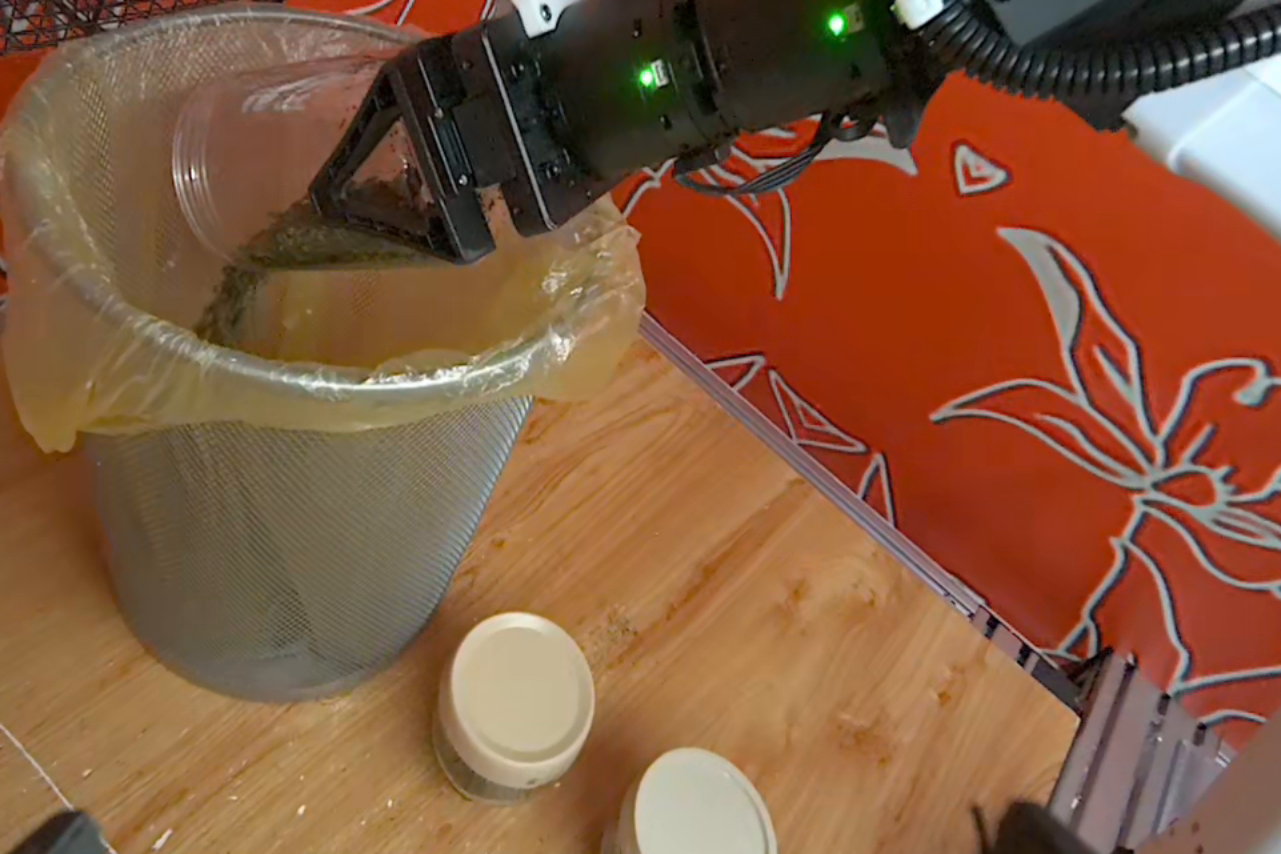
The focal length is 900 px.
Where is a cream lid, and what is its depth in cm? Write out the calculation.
Position in the image: (517, 684)
Edge pixels: (449, 665), (588, 734)
Span in the image = √((588 - 449)² + (734 - 665)²) = 155 px
Real span ≈ 8.1 cm
Depth = focal length × real span / span in the image = 900 × 8.1 / 155 = 47.0 cm
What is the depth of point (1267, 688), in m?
0.664
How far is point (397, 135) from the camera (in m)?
0.320
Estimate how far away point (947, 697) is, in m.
0.653
